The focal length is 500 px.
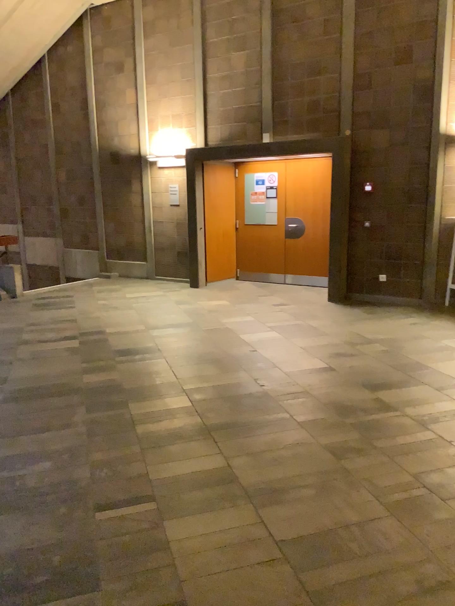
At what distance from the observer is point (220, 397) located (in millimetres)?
3818

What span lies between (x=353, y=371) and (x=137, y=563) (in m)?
2.71

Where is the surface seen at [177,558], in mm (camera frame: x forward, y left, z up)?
(2139, 208, -1117)

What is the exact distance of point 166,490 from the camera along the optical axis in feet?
8.63

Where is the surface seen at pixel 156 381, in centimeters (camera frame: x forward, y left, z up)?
(415, 58, -70)

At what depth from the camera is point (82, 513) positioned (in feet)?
8.02

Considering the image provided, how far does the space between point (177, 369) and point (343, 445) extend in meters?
1.79

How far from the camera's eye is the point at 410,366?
174 inches

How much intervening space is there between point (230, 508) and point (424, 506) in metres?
0.95

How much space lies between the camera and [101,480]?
2727mm

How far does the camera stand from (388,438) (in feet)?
10.3

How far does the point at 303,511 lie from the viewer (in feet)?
7.98

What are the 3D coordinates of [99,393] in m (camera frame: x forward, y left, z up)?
(3.92, 0.99, -0.75)

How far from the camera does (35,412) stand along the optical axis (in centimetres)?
363

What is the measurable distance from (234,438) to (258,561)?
43.1 inches

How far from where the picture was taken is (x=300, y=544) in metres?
2.21

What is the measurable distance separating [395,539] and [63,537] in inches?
58.5
